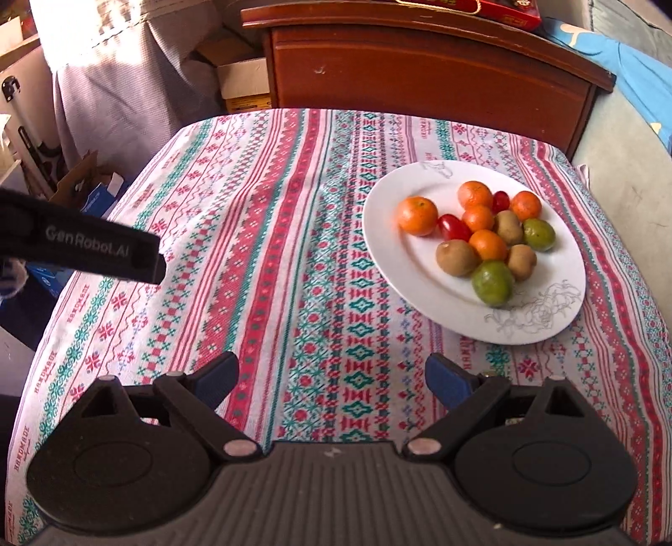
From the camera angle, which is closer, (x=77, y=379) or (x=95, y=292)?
(x=77, y=379)

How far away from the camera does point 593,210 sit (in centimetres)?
26.3

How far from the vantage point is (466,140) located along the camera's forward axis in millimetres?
345

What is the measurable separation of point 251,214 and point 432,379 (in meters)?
0.21

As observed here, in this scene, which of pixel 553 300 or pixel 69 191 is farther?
pixel 69 191

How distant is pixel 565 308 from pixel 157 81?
0.63 metres

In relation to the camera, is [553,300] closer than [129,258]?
No

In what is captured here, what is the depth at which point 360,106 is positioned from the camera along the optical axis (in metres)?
0.37

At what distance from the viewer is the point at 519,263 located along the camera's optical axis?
200 millimetres

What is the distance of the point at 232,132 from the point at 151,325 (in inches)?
10.84

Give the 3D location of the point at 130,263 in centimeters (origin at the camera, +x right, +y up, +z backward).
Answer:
(-7.7, 0.7, -10.2)

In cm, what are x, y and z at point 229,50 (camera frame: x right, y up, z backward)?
(-22.4, 50.8, -51.8)

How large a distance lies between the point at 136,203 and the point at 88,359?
0.601ft

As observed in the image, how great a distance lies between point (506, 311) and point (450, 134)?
0.852ft

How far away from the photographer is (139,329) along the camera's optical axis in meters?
0.20

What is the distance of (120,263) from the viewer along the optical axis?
0.10 metres

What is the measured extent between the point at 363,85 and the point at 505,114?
194mm

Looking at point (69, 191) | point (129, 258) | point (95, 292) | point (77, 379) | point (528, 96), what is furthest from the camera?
point (69, 191)

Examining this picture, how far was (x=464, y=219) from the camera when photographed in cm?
23.3

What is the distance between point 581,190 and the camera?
0.938 feet

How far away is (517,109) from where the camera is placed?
12.43 inches

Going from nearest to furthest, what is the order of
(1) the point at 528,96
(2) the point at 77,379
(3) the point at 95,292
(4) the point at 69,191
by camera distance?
1. (2) the point at 77,379
2. (3) the point at 95,292
3. (1) the point at 528,96
4. (4) the point at 69,191

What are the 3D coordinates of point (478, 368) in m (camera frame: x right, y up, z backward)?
(0.092, -0.054, -0.177)
